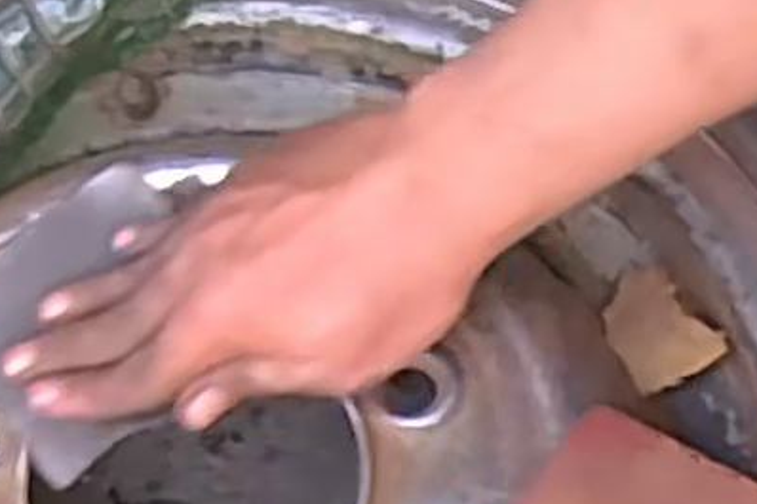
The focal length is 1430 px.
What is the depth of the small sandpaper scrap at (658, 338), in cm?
53.3
